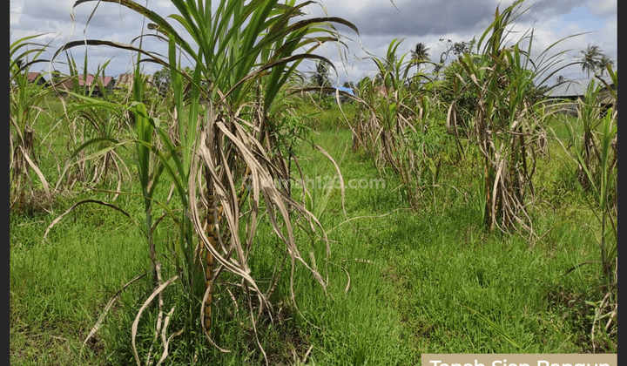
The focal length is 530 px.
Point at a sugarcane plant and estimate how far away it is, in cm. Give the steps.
Pixel: (601, 186)
Edges: (609, 65), (614, 342)
Apparent size = sqrt((614 - 609)^2 + (342 - 65)^2) = 277 px
Physical size: about 200.0 cm
Distance from the camera = focal length * physical size / apparent size = 530 * 200.0 / 277 = 382.7 cm
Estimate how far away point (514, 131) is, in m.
5.084
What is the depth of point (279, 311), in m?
3.845
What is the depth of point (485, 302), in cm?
413.2
